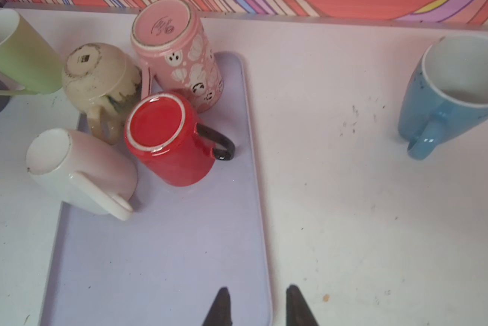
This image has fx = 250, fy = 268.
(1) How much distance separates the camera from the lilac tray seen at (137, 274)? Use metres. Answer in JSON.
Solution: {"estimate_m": 0.301}
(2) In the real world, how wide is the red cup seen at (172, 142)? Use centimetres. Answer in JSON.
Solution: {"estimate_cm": 7.7}
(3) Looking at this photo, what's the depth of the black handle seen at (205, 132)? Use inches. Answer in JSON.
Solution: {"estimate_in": 11.2}
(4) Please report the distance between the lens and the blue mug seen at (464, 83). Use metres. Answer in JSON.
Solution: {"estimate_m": 0.272}
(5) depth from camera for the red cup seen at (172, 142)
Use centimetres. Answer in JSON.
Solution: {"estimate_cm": 26.4}
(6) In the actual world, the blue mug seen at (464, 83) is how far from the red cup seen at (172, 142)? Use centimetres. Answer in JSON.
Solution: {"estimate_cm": 32.0}
